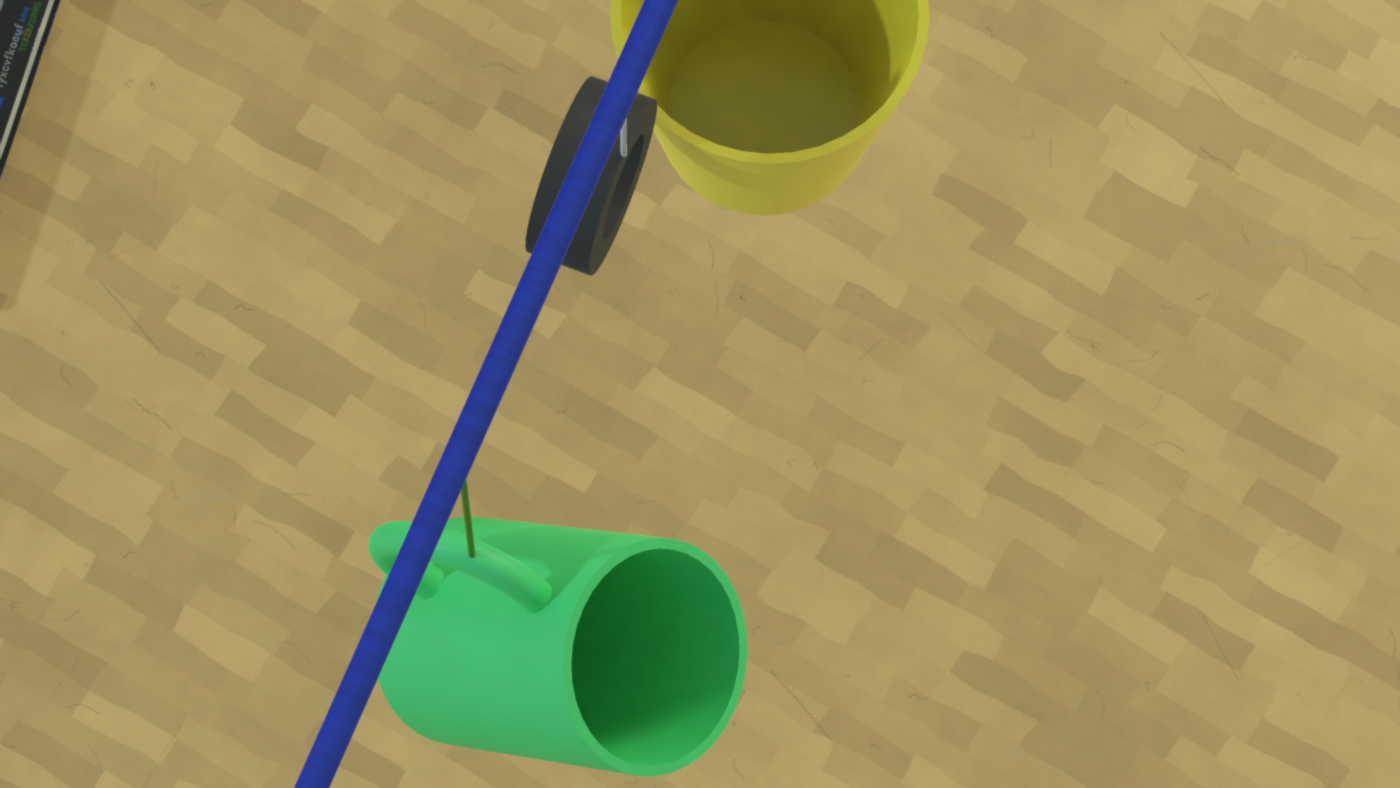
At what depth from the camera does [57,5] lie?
6.253 feet

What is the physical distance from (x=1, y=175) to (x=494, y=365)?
0.54 metres

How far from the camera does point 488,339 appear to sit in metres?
1.87

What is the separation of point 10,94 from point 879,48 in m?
0.43

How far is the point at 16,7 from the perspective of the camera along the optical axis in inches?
74.28

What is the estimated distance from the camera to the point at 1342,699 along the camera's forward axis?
183.6 cm

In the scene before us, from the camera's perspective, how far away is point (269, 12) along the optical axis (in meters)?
1.91

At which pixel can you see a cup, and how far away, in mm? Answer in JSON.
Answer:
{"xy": [776, 91], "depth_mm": 1595}

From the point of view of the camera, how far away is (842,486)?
185.7cm

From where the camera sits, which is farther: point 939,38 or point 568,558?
point 939,38

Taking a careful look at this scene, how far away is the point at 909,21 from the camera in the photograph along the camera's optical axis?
60.11 inches

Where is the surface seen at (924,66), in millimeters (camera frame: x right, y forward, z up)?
(80, 1903, 117)

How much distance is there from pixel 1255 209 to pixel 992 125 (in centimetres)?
9.8

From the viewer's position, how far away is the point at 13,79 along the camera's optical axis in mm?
1879

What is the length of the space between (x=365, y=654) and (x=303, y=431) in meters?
0.51

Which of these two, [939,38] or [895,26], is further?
[939,38]

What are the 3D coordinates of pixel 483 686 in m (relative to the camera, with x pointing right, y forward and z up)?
(-0.061, 1.507, -0.083)
